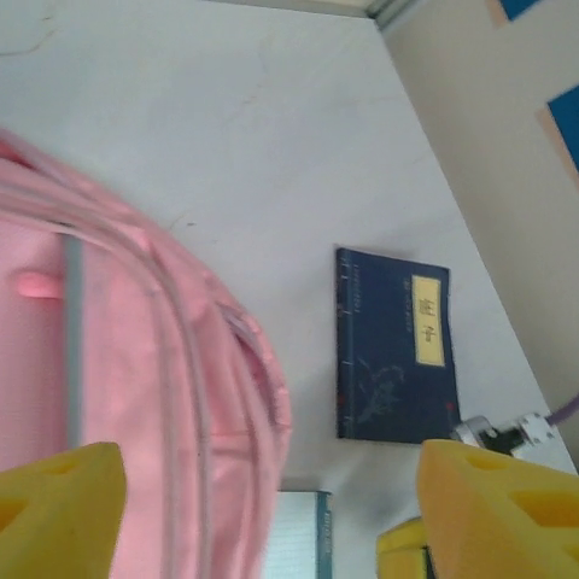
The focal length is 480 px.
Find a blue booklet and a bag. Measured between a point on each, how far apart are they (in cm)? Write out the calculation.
Blue booklet: pixel (398, 397), depth: about 44.8 cm
Bag: pixel (47, 320), depth: about 25.6 cm
Difference in the image plane: about 25.9 cm
Depth difference = 44.8 - 25.6 = 19.2 cm
Straight-line distance = sqrt(difference in the image plane^2 + depth difference^2) = sqrt(25.9^2 + 19.2^2) = 32.2 cm
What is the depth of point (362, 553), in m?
0.40
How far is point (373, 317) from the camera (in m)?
0.47
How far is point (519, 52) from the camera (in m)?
0.59
